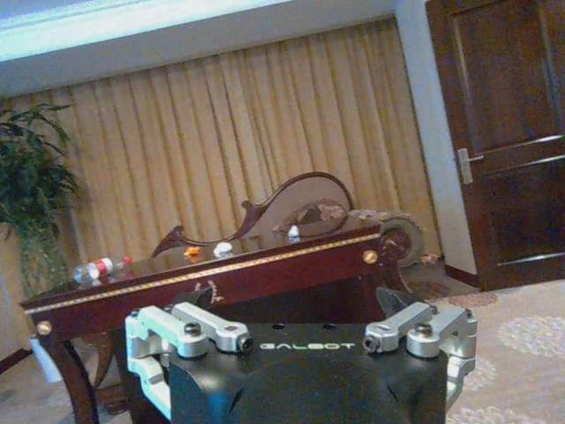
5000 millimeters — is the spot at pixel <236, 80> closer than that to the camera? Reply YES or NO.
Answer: YES
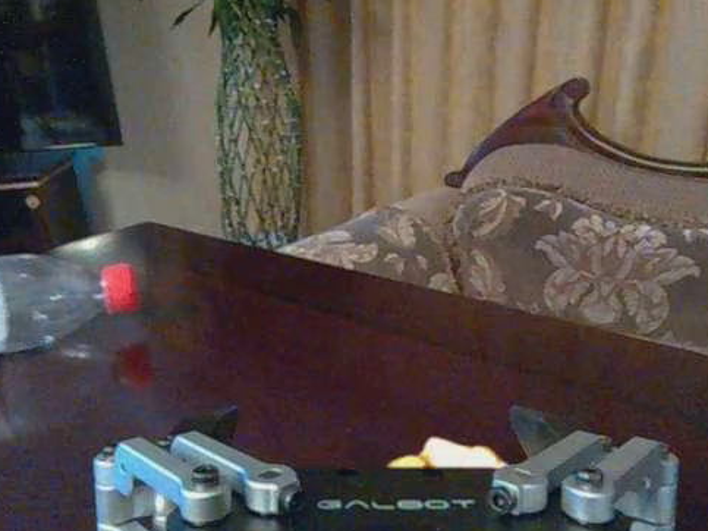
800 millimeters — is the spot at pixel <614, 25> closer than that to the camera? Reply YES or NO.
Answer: NO
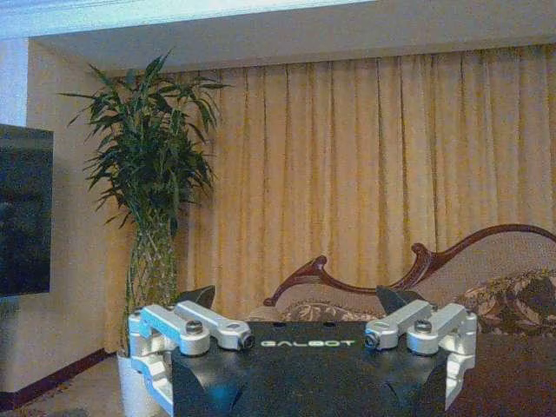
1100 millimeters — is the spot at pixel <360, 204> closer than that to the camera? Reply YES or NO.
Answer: NO
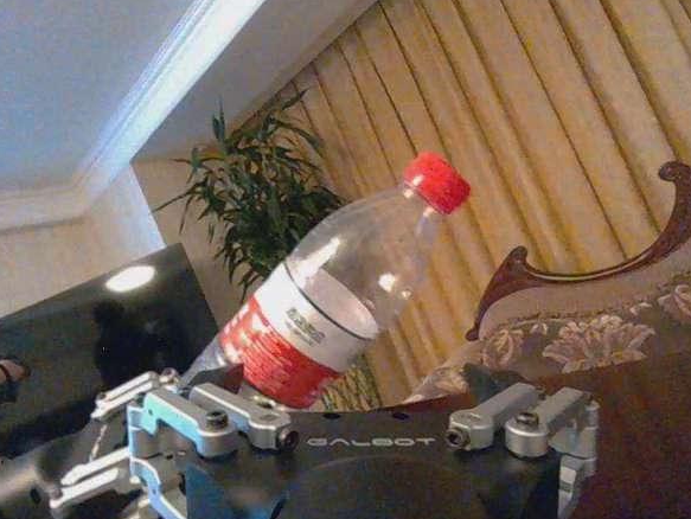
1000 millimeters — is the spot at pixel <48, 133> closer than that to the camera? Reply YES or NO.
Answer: NO
